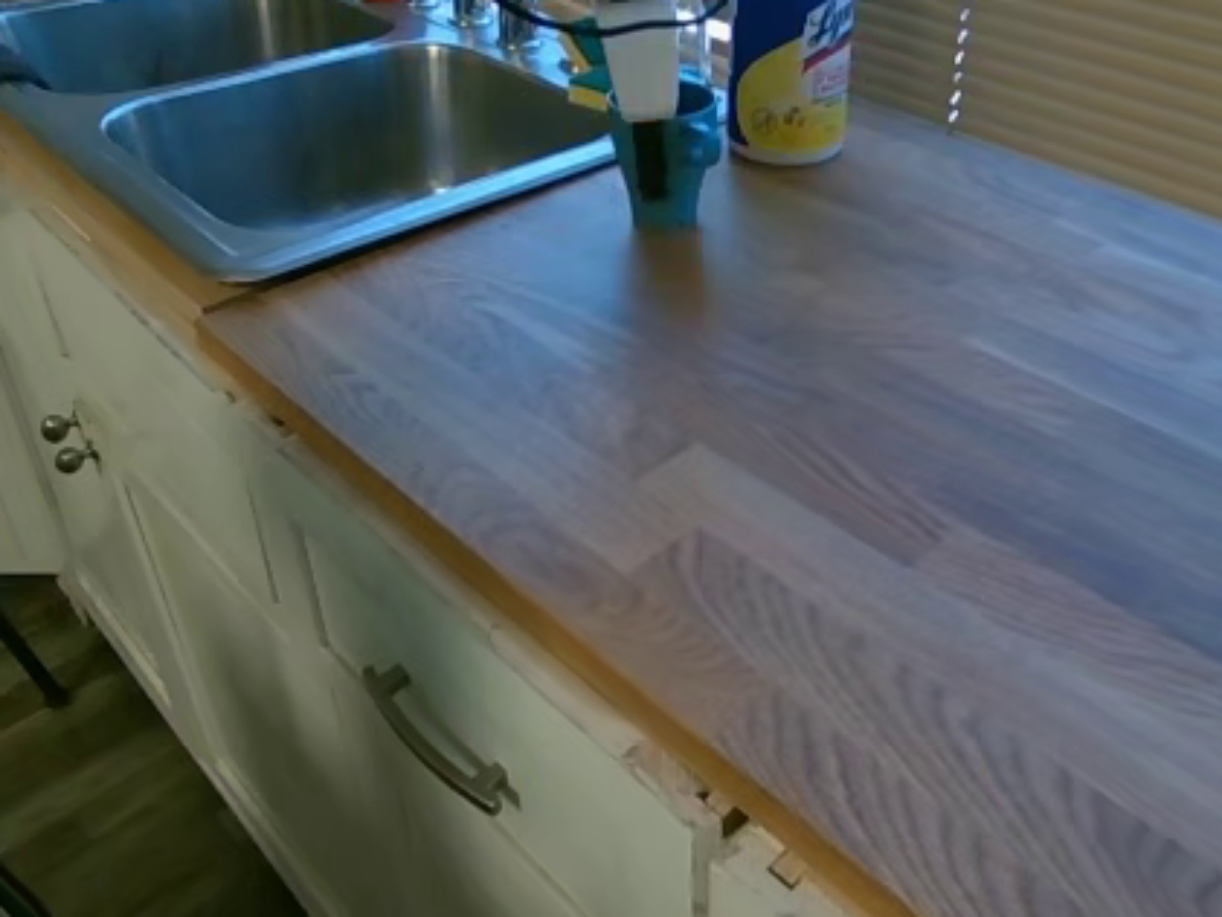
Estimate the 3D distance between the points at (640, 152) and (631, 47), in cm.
12.4
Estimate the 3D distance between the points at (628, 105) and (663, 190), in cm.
13.0
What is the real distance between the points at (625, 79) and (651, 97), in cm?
2.0
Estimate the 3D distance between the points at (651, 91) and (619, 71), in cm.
2.4
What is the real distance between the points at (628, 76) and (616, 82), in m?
0.008
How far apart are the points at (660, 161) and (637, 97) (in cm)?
11.1
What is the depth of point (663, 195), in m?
0.843
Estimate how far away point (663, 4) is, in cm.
69.8
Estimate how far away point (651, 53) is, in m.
0.702
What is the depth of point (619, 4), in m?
0.699
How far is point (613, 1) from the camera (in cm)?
70.1
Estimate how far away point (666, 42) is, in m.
0.700
